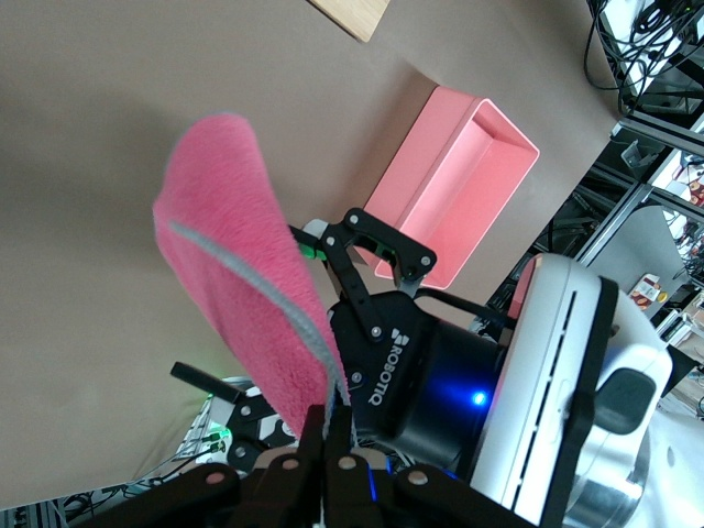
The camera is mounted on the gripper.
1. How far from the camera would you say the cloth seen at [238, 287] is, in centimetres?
19.1 centimetres
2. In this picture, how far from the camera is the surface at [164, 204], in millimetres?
214 millimetres
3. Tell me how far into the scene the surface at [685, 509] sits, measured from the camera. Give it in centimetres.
21.7 centimetres
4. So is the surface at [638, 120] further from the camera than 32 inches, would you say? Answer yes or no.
yes
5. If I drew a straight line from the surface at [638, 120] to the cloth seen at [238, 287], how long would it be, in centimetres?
140.4 centimetres
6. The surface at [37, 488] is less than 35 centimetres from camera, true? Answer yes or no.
no
